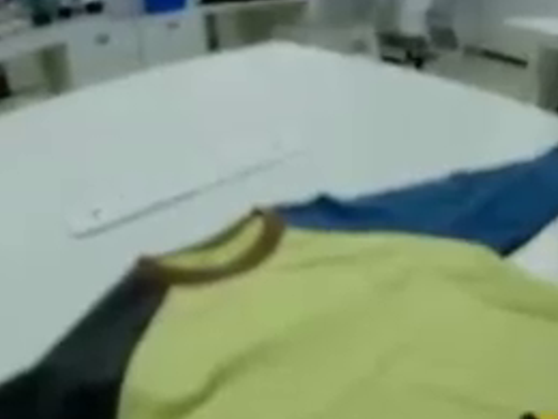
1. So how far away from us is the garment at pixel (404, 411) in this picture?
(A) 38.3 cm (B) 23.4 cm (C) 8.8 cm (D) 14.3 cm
B
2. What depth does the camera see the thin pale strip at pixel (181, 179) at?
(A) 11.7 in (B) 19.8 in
B
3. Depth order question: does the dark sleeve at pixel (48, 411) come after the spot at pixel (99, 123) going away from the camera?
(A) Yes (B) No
B
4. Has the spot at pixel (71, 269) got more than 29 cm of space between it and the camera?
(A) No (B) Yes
B
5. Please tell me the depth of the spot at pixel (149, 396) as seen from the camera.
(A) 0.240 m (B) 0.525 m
A
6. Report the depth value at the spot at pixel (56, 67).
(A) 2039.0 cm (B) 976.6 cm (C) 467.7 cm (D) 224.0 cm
D
